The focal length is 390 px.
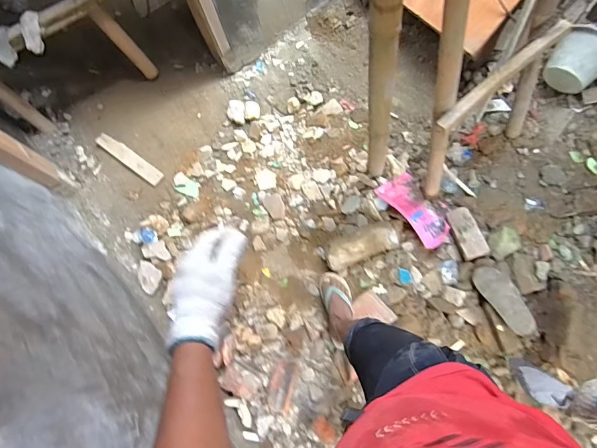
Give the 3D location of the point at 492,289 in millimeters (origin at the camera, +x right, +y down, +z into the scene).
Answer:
(729, 245, 1446)

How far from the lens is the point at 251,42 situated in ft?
5.865

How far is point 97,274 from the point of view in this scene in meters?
1.420

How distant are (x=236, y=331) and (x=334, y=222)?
581 mm

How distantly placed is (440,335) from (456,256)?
1.050ft

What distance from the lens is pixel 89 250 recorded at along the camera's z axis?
1.517 metres

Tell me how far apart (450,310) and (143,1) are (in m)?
2.083

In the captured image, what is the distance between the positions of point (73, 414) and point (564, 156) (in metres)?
1.904

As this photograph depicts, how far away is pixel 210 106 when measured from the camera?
185.9 centimetres

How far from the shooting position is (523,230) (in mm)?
1566

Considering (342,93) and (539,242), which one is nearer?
(539,242)

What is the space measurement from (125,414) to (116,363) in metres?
0.175

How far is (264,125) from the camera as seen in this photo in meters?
1.824

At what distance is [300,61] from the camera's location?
6.288 feet

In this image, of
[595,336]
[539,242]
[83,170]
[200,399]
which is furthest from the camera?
[83,170]

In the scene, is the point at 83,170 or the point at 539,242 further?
the point at 83,170

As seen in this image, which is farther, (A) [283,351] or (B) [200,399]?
(A) [283,351]

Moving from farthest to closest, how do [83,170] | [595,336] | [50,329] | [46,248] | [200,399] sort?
[83,170] > [595,336] > [46,248] > [50,329] > [200,399]

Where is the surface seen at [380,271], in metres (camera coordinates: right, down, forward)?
(0.332, 0.191, 1.569)

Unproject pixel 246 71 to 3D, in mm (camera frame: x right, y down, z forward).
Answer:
(-242, -720, 1870)

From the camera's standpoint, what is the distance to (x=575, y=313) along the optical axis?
1.412 m

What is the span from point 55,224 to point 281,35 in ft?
4.214

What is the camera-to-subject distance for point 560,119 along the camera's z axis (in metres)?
1.686
